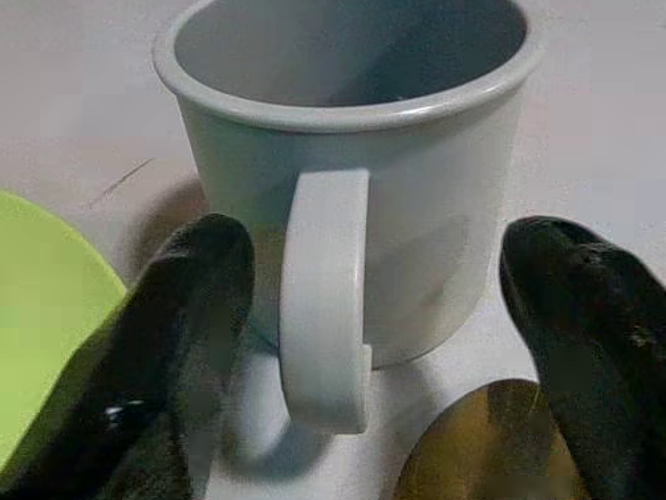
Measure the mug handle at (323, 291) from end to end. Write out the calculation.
Physical size: about 4.4 cm
Edges: (323, 172), (325, 433)
Size in the image = sqrt((325 - 323)^2 + (433 - 172)^2) = 261 px
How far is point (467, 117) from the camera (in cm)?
10.0
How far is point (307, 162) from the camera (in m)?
0.099
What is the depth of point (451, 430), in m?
0.113
